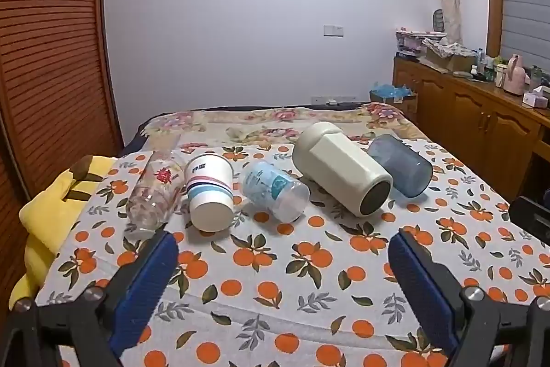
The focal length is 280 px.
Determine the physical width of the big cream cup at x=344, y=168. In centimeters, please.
7.3 centimeters
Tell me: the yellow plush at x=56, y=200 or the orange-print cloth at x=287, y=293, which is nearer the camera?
the orange-print cloth
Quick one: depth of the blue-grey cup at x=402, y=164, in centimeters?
39.4 centimeters
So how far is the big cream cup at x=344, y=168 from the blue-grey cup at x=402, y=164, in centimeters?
10.8 centimeters
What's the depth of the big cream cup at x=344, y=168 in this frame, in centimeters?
34.9 centimeters
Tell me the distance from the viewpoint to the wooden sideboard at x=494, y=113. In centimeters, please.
126.4 centimeters
